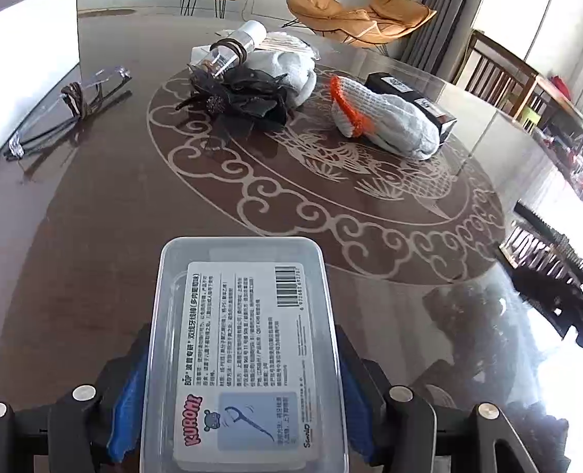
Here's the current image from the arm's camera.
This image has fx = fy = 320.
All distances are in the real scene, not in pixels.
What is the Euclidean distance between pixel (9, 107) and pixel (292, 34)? Roughly 49.4 centimetres in a straight line.
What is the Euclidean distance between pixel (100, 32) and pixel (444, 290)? Roughly 54.6 centimetres in a straight line.
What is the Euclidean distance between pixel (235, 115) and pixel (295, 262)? Roughly 15.2 centimetres in a straight line.
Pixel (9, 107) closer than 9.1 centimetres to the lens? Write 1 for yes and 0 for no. 0
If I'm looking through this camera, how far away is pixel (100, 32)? Maybe 35.6 centimetres.
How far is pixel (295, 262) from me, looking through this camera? I'd say 12.1 centimetres.
